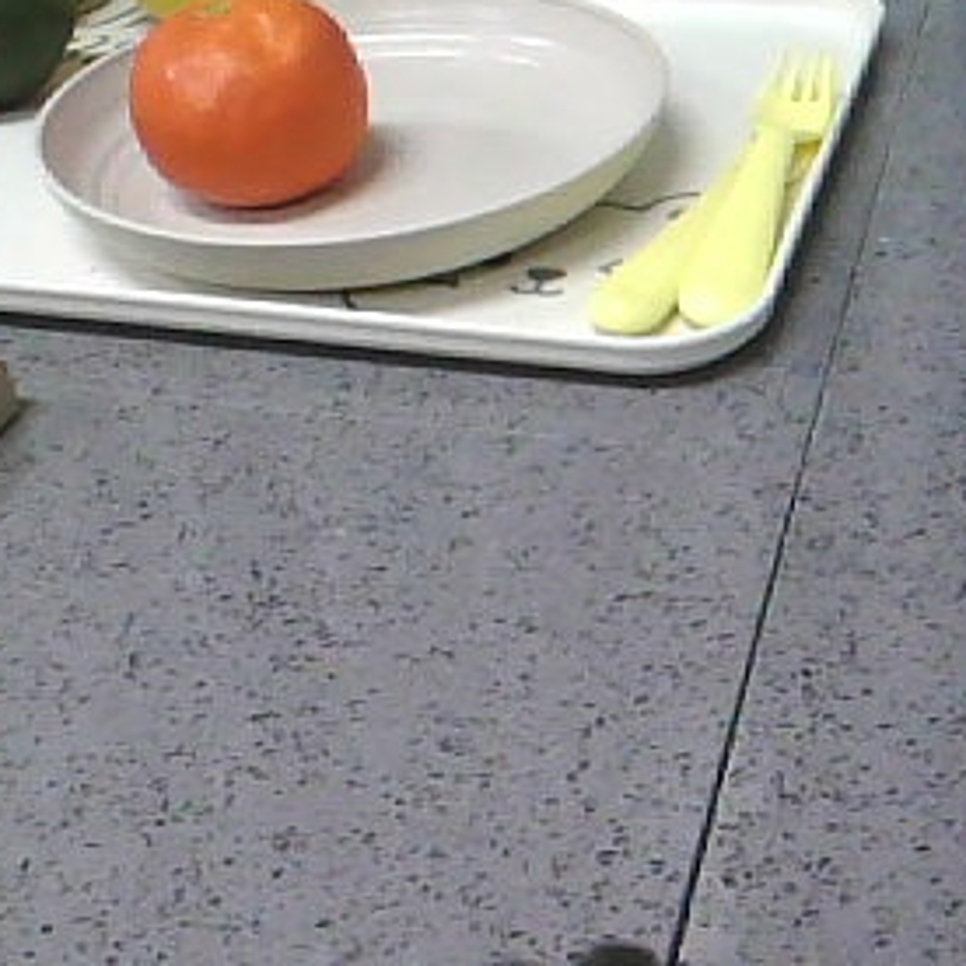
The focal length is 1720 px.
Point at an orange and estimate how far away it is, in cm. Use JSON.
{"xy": [253, 117], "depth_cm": 50.4}
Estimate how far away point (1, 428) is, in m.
0.461
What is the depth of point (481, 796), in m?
0.342
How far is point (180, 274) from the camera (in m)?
0.499
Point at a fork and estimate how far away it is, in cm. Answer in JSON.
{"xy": [726, 274], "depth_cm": 47.6}
